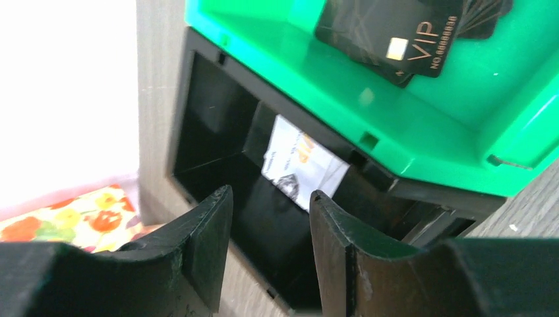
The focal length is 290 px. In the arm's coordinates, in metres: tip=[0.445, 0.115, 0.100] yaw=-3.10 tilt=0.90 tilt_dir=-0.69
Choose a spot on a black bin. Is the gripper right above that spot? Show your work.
Black bin: at (229, 104)
Going straight down, the gripper lands at: (341, 164)
Error right in the picture ≈ -0.078 m
Error up in the picture ≈ 0.038 m
Picture right, in the arm's axes = (cos(yaw), sin(yaw)) = (cos(-3.10), sin(-3.10)) = (-0.999, -0.042)
Picture up, in the arm's axes = (-sin(yaw), cos(yaw)) = (0.042, -0.999)
Move = error right × picture right + error up × picture up = -0.078 × (-0.999, -0.042) + 0.038 × (0.042, -0.999) = (0.080, -0.035) m
Goal = tip + move = (0.445, 0.115) + (0.080, -0.035) = (0.525, 0.080) m
Distance to move = √(0.080² + (-0.035)²) = 0.087 m
Lined up (within 0.02 m)? 0.087 ≥ 0.02, so no
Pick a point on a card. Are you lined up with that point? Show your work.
Card: at (397, 33)
Going straight down, the gripper lands at: (341, 164)
Error right in the picture ≈ 0.027 m
Error up in the picture ≈ 0.082 m
Picture right, in the arm's axes = (cos(yaw), sin(yaw)) = (cos(-3.10), sin(-3.10)) = (-0.999, -0.042)
Picture up, in the arm's axes = (-sin(yaw), cos(yaw)) = (0.042, -0.999)
Move = error right × picture right + error up × picture up = 0.027 × (-0.999, -0.042) + 0.082 × (0.042, -0.999) = (-0.024, -0.083) m
Goal = tip + move = (0.445, 0.115) + (-0.024, -0.083) = (0.421, 0.032) m
Distance to move = √((-0.024)² + (-0.083)²) = 0.086 m
Lined up (within 0.02 m)? 0.086 ≥ 0.02, so no
